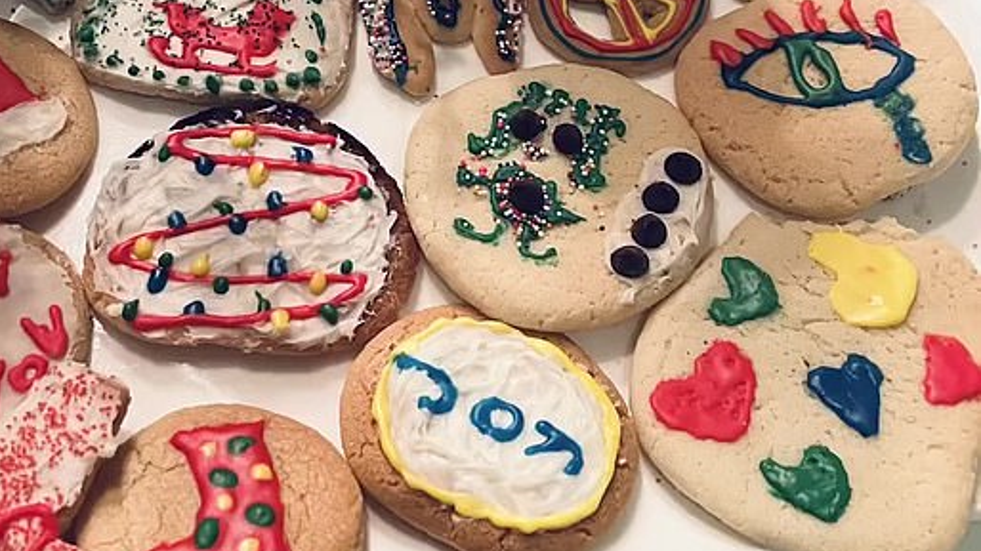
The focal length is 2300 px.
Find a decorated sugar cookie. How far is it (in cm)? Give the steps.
Pixel: (250, 237)
Edges: (86, 241), (411, 233)
Span in pixels = √((411 − 86)² + (241 − 233)²) = 325 px
True span ≈ 10.3 cm
Depth = focal length × true span / span in pixels = 2300 × 10.3 / 325 = 72.9 cm
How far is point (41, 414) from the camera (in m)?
0.678
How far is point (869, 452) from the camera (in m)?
0.701
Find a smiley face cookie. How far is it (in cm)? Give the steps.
Pixel: (558, 195)
Edges: (405, 172), (710, 218)
Span in pixels = √((710 − 405)² + (218 − 172)²) = 308 px
True span ≈ 10.0 cm
Depth = focal length × true span / span in pixels = 2300 × 10.0 / 308 = 74.7 cm
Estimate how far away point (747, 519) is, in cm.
68.8
